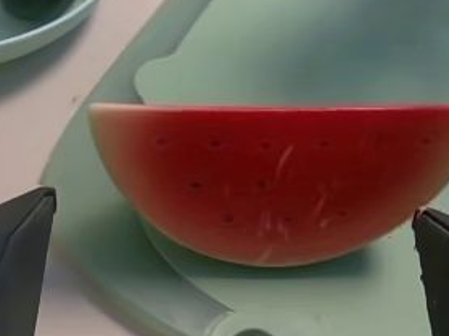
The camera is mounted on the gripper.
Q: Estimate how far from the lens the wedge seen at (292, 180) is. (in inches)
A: 8.2
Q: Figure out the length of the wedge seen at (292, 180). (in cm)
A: 11.6
